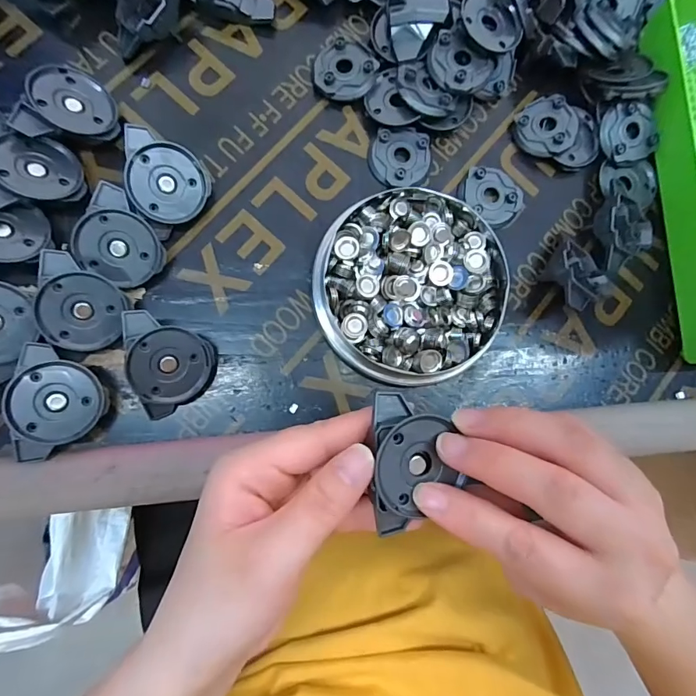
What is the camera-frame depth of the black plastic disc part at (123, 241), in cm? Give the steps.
Edge pixels: (80, 217), (164, 265)
True size across the line of sight ~ 5.3 cm
Size in pixels = sqrt((164 - 80)**2 + (265 - 217)**2) = 97 px
Focal length ~ 440 px
Depth = focal length * true size / size in pixels = 440 * 5.3 / 97 = 24.0 cm
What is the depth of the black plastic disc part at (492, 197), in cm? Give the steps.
Edge pixels: (469, 169), (517, 216)
True size across the line of sight ~ 4.5 cm
Size in pixels = sqrt((517 - 469)**2 + (216 - 169)**2) = 67 px
Depth = focal length * true size / size in pixels = 440 * 4.5 / 67 = 29.6 cm
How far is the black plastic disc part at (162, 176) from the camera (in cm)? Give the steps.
Edge pixels: (151, 132), (151, 224)
True size across the line of sight ~ 5.2 cm
Size in pixels = 224 - 132 = 92 px
Depth = focal length * true size / size in pixels = 440 * 5.2 / 92 = 24.9 cm
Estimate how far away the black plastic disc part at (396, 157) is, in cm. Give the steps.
Edge pixels: (368, 158), (431, 158)
True size across the line of sight ~ 4.1 cm
Size in pixels = 431 - 368 = 63 px
Depth = focal length * true size / size in pixels = 440 * 4.1 / 63 = 28.6 cm
